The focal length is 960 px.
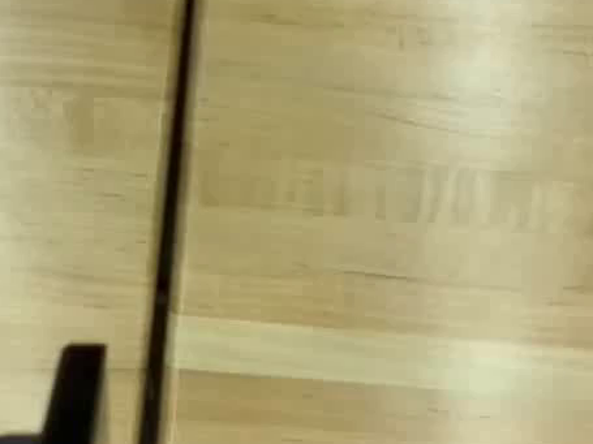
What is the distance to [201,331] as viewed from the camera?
429 mm

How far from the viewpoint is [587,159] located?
1.380 feet

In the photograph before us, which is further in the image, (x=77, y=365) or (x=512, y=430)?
(x=512, y=430)

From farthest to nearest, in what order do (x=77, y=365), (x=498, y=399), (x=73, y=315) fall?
1. (x=498, y=399)
2. (x=73, y=315)
3. (x=77, y=365)

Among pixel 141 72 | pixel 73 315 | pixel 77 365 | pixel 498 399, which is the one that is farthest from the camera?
pixel 498 399

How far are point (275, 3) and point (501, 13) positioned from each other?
90 mm

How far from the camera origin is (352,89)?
402 mm

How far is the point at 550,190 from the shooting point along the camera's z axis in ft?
1.39

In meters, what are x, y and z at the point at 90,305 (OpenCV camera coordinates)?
(-0.092, 0.037, 0.419)

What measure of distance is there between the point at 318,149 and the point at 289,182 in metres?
0.02

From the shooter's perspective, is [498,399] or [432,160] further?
[498,399]

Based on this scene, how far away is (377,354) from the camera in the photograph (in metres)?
0.44

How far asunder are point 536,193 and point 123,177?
0.580 feet

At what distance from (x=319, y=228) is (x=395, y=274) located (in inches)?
1.59

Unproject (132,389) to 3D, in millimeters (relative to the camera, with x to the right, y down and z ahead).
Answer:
(-76, 78, 433)

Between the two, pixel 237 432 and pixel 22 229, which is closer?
pixel 22 229

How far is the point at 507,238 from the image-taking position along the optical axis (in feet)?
1.41

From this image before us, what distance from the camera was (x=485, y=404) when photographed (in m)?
0.45

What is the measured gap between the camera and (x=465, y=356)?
1.456ft

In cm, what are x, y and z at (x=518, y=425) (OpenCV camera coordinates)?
(10.3, 9.6, 45.7)

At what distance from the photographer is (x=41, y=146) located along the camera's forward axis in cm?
39.5

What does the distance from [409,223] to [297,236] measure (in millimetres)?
49
